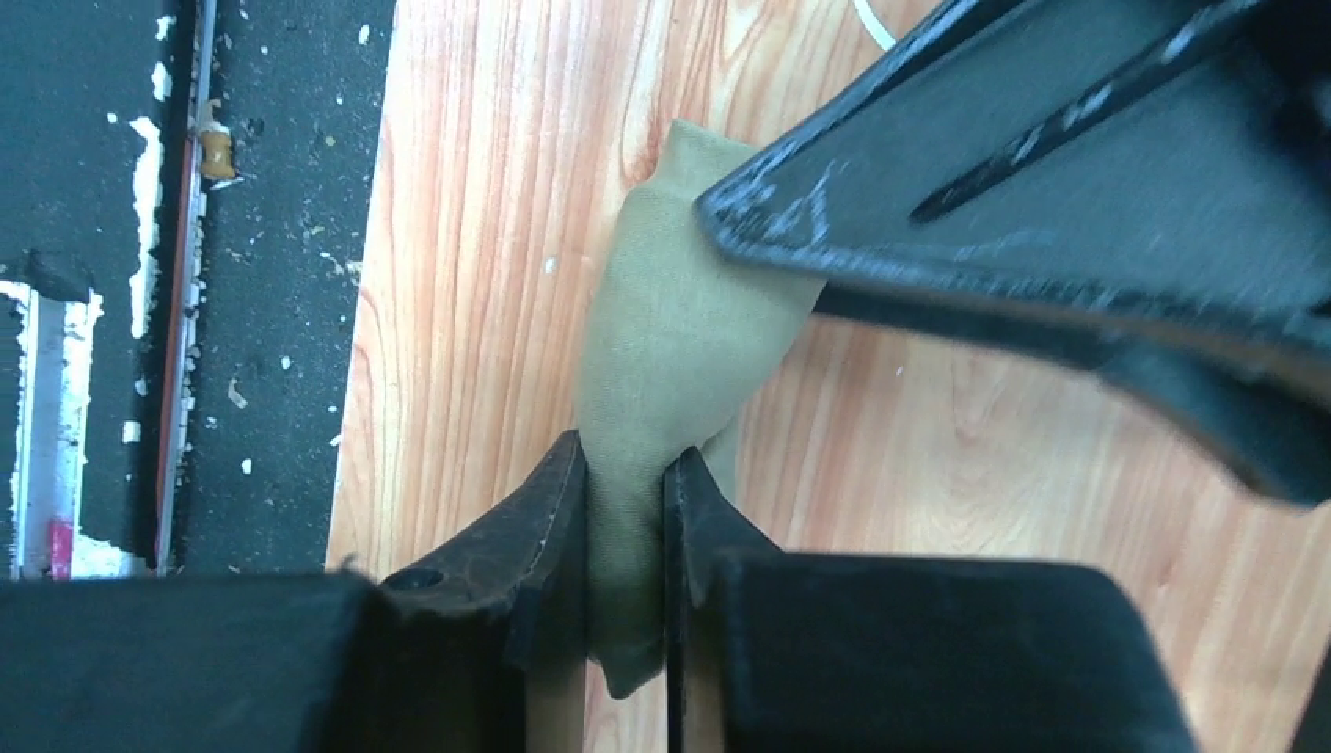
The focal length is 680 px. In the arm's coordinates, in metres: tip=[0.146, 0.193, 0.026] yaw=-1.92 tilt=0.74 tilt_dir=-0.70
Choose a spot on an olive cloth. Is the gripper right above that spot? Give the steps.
Olive cloth: pixel (696, 320)
Going straight down, the gripper lands at: (613, 433)
Offset right in the image ≈ 0.008 m
Offset up in the image ≈ 0.032 m
Image right, in the arm's axes = (cos(yaw), sin(yaw)) = (cos(-1.92), sin(-1.92)) = (-0.342, -0.940)
Image up, in the arm's axes = (-sin(yaw), cos(yaw)) = (0.940, -0.342)
Move = offset right · image right + offset up · image up = 0.008 · (-0.342, -0.940) + 0.032 · (0.940, -0.342) = (0.027, -0.018) m
New position = tip + move = (0.146, 0.193) + (0.027, -0.018) = (0.173, 0.175) m
Length of the move = √(0.027² + (-0.018)²) = 0.032 m
Lined up (within 0.02 m)? 0.032 ≥ 0.02, so no
